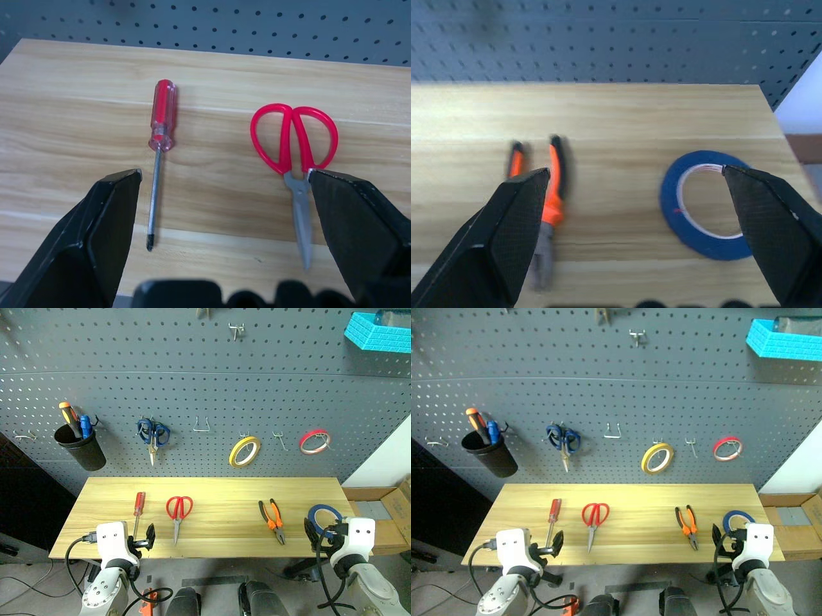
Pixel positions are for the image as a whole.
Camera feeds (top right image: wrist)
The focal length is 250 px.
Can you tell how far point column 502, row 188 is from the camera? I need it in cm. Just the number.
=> 7.6
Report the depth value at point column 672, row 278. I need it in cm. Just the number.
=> 22.0
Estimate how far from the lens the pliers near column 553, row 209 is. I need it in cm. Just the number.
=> 23.0
